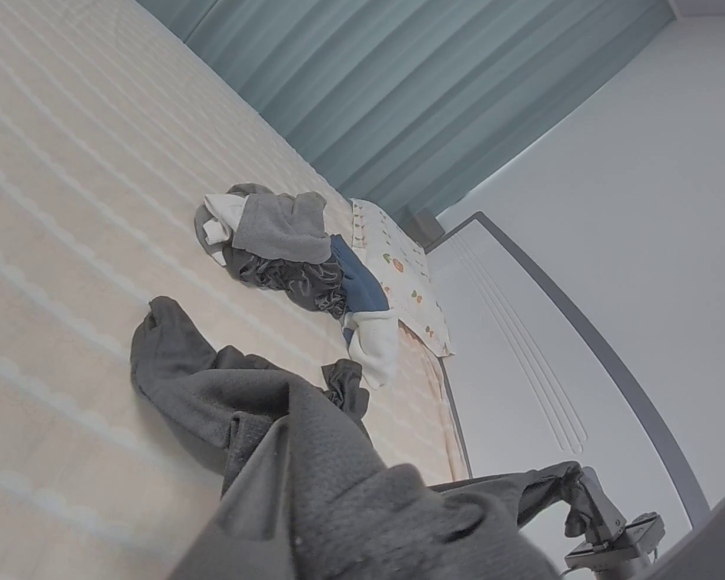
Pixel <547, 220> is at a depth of 1089 millimetres.
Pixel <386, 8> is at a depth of 1135 millimetres.
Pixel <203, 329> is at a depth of 345 millimetres.
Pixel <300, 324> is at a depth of 527 millimetres.
